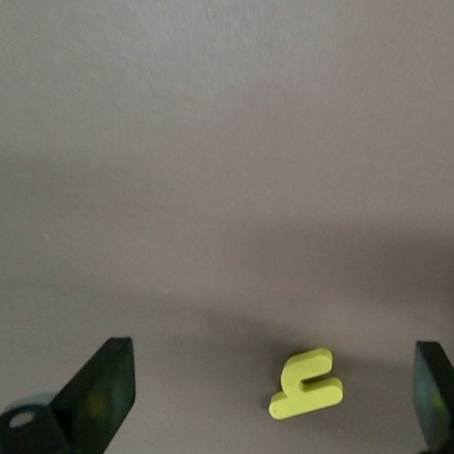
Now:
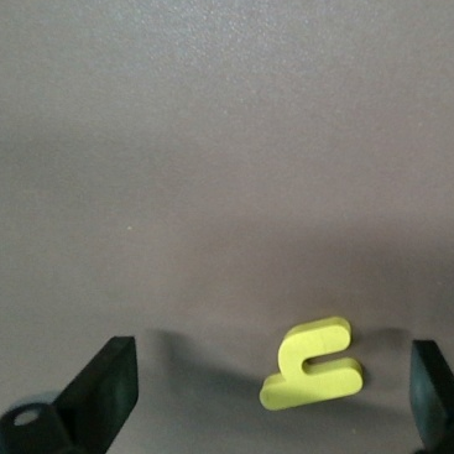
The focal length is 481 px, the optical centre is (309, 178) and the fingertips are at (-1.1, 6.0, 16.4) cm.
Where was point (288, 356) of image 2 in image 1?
[288, 379]
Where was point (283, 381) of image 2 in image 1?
[285, 398]
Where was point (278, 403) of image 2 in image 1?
[284, 414]
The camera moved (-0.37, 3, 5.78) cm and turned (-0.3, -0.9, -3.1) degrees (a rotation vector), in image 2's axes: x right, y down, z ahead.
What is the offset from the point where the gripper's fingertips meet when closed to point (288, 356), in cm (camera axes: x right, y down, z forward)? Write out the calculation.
Match in image 1: (288, 379)
Lens distortion: small
With the camera's turn undone = (288, 379) rotated by (0.3, 0.9, 3.1) degrees = (285, 375)
Shift in y = 375 - 356 = 19 px
Pixels from centre = 375 - 178 = 197 px
Depth = (focal length * move down - pixels from centre * move ahead) / shift = (481 * 3 - 197 * 5.78) / 19 = (1443 - 1138.66) / 19 = 304.34 / 19 = 16.0 cm
Right of the camera = (x - centre x) * depth / focal length = (288 - 309) * 16.0 / 481 = -0.7 cm
Down from the camera = (y - centre y) * depth / focal length = (356 - 178) * 16.0 / 481 = 5.9 cm
From the fingertips = (right, down, depth) - fingertips = (-0.7, 5.9, 16.0) - (-1.1, 6.0, 16.4) = (0.4, -0.1, -0.4) cm
Would closing now pinch that exact spot? yes
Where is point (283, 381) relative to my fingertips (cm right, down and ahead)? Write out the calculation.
Match in image 1: (285, 398)
Lens distortion: small, but the parallax is too slight for a reliable depth
Estimated depth ≈ 15.3 cm
Right of the camera = (x - centre x) * depth / focal length = (283 - 309) * 15.3 / 481 = -0.8 cm
Down from the camera = (y - centre y) * depth / focal length = (381 - 178) * 15.3 / 481 = 6.5 cm
From the fingertips = (right, down, depth) - fingertips = (-0.8, 6.5, 15.3) - (-1.1, 6.0, 16.4) = (0.3, 0.5, -1.1) cm
Would closing now pinch that exact spot? yes
